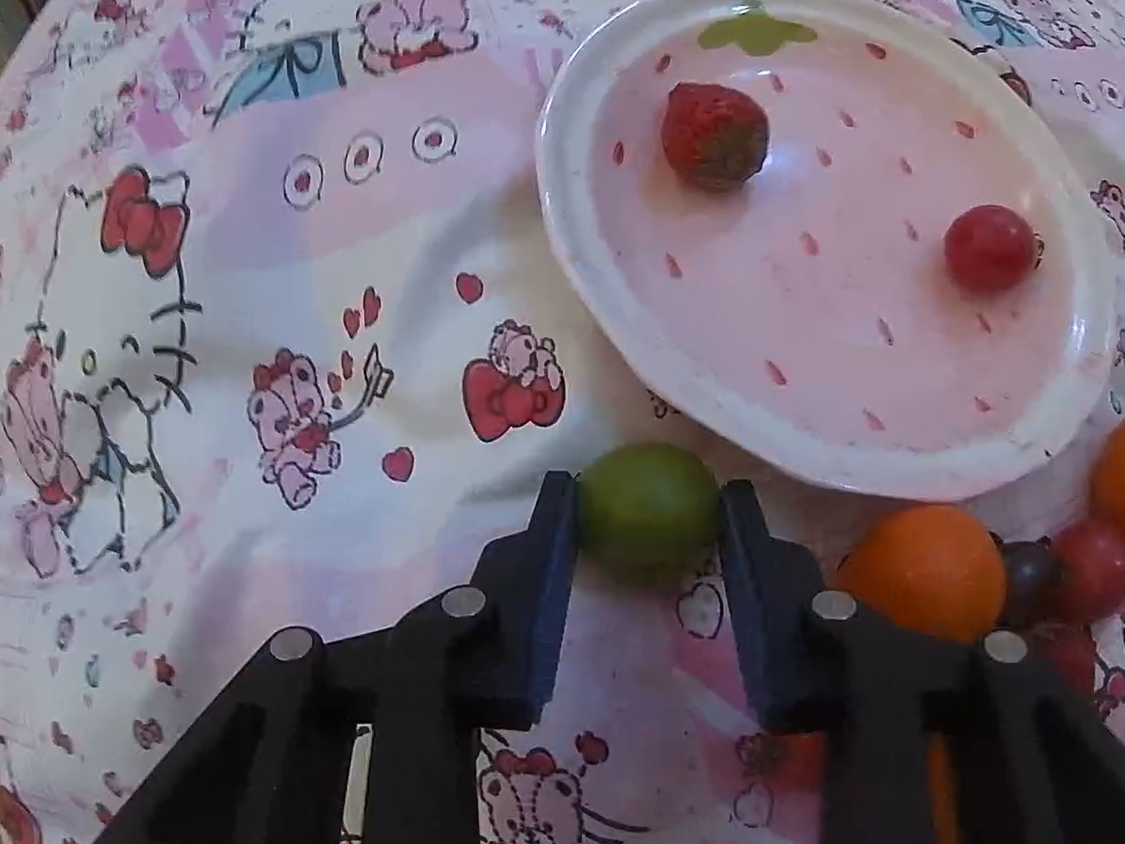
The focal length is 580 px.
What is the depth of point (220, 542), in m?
0.109
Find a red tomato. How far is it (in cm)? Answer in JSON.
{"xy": [988, 248], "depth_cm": 15.9}
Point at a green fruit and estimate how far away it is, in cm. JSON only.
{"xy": [650, 511], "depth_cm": 11.1}
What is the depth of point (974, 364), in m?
0.163
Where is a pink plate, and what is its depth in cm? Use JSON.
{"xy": [605, 309], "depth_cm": 13.1}
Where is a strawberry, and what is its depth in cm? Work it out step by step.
Position in the image: (715, 137)
Edges: (660, 129), (769, 149)
Size in the image = sqrt((769 - 660)^2 + (149 - 129)^2) = 111 px
Real size: about 3.3 cm
Depth = focal length * real size / size in the image = 580 * 3.3 / 111 = 17.2 cm
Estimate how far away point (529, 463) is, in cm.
13.1
